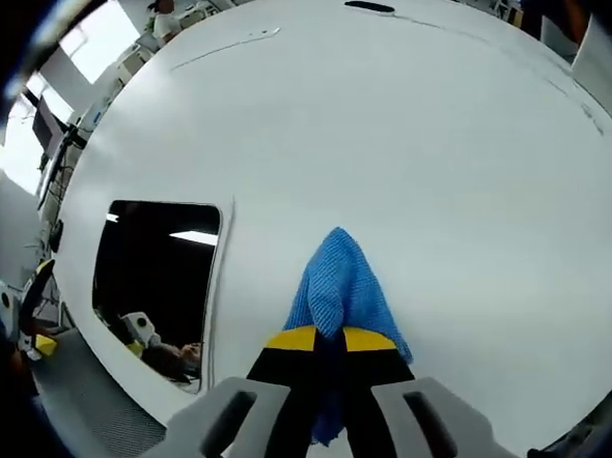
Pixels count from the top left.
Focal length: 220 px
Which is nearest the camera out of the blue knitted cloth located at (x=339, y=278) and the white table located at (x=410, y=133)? blue knitted cloth
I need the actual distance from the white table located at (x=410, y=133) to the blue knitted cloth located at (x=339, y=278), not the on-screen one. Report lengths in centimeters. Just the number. 12.8
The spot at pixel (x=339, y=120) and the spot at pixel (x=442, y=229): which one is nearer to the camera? spot at pixel (x=442, y=229)
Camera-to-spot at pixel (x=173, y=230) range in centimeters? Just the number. 15.8
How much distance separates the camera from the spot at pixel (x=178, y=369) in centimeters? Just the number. 12.2
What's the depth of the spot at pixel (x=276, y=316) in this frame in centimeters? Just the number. 12.7
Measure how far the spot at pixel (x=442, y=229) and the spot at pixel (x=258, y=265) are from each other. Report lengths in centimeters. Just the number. 12.3
